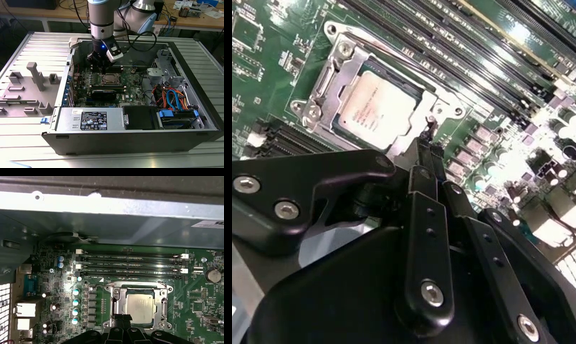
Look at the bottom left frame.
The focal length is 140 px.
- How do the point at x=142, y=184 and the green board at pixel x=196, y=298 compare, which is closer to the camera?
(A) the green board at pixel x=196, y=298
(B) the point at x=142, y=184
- (B)
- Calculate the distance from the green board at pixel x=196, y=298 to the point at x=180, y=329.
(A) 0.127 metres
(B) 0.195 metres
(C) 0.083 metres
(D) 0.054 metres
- (D)
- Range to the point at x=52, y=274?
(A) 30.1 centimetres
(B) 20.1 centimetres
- (B)
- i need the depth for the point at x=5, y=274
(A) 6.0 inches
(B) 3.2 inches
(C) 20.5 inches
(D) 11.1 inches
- (A)
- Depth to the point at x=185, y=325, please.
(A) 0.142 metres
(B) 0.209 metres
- (B)
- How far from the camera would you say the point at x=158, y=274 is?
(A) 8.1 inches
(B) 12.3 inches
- (A)
